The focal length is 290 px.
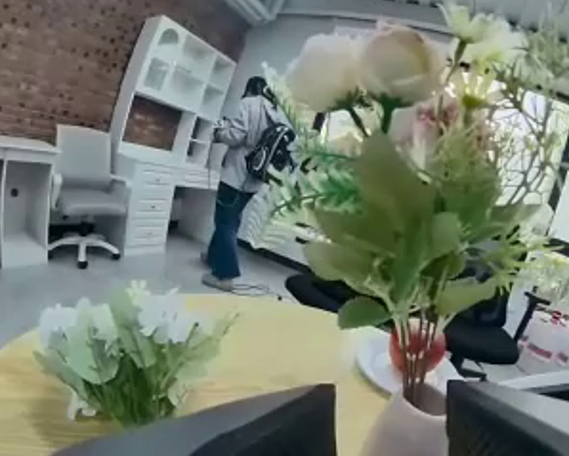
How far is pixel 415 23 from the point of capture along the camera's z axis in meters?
2.258

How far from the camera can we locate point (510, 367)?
60.88 inches

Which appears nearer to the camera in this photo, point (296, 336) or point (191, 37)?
point (296, 336)

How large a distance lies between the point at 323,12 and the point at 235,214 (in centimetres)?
231.2

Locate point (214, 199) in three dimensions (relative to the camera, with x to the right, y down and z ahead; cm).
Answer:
(-70.8, -28.7, 306.7)

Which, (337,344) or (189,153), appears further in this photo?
(189,153)

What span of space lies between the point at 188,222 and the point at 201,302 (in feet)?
9.829

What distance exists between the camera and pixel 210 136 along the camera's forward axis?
10.329 feet

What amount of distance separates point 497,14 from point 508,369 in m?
3.115

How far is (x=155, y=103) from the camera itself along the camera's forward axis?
272.3 centimetres

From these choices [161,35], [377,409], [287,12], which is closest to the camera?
[377,409]

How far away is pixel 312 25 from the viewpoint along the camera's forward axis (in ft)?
9.582

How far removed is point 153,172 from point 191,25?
61.33 inches

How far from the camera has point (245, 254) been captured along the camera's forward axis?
3.163 m

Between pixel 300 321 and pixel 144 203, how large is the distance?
2225 millimetres

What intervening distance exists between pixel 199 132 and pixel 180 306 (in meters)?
3.248

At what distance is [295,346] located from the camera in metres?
0.390

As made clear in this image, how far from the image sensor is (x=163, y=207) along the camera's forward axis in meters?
2.514

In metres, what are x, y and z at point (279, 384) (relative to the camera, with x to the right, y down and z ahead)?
(-0.014, 0.174, 0.308)

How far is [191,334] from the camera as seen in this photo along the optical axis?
22.9 centimetres

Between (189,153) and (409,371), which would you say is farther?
(189,153)

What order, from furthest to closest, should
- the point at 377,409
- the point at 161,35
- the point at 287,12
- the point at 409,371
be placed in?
the point at 287,12, the point at 161,35, the point at 377,409, the point at 409,371

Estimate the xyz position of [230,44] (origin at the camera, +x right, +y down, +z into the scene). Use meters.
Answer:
(-0.725, -2.041, 3.142)
